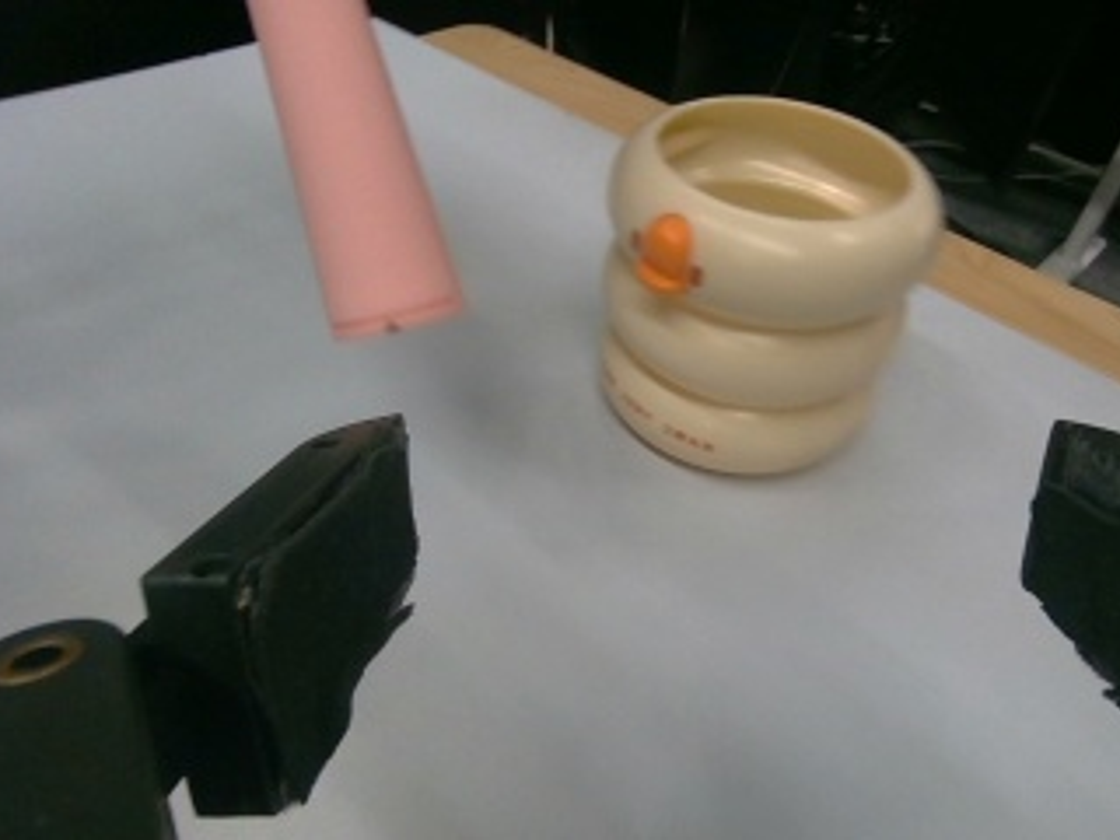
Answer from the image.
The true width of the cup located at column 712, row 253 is 9.2 cm.
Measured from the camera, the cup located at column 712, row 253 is 20.4 cm away.
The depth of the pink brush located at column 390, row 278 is 15.4 cm.
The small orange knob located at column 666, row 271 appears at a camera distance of 21.0 cm.
